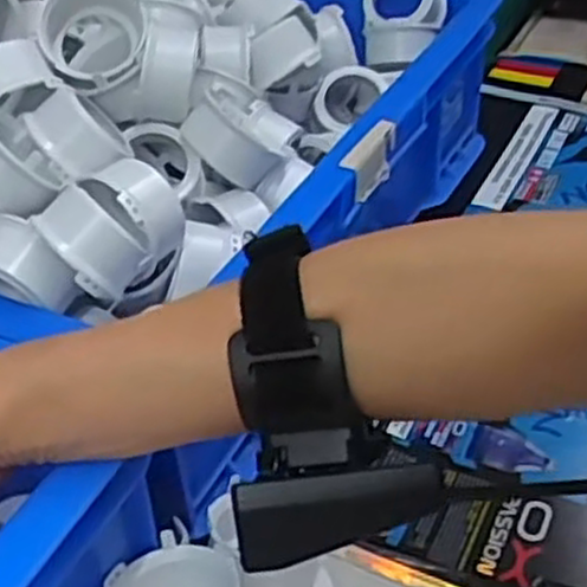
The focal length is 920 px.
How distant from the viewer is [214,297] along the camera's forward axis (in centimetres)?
30.4

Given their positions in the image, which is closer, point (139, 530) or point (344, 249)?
point (344, 249)

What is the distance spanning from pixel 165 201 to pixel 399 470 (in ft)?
0.563

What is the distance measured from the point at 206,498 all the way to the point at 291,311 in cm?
16.6

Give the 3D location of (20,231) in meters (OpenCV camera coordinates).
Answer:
(-0.118, -0.027, 0.392)

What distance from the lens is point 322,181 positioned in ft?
1.504

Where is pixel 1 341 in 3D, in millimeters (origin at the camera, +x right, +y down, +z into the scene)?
(-122, 20, 381)

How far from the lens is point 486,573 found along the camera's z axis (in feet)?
1.387

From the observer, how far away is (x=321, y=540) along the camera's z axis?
0.308 metres

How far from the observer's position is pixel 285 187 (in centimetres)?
48.2

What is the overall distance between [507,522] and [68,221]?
247mm

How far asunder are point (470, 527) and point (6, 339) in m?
0.232

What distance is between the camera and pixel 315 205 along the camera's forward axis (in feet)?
1.490

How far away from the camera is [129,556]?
0.386m

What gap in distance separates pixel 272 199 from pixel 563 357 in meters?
0.228

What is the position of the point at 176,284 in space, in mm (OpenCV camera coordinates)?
(-54, -4, 428)

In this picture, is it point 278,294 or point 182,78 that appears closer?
point 278,294

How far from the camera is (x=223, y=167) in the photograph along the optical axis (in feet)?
1.480

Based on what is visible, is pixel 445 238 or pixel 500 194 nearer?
pixel 445 238

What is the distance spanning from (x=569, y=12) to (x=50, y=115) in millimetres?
588

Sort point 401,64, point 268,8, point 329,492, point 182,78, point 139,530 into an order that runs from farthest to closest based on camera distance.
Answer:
point 401,64 > point 268,8 > point 182,78 > point 139,530 > point 329,492

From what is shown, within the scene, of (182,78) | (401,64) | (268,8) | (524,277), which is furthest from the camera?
(401,64)

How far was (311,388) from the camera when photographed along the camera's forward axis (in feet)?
0.936
